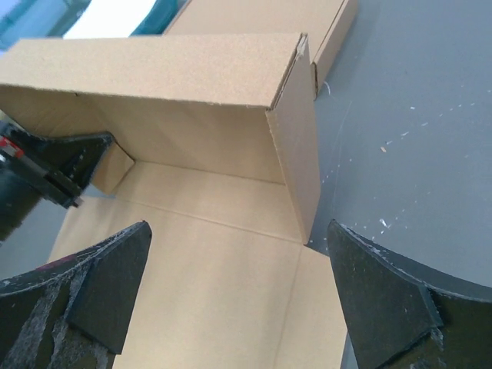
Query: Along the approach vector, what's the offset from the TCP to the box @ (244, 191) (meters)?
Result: roughly 0.161 meters
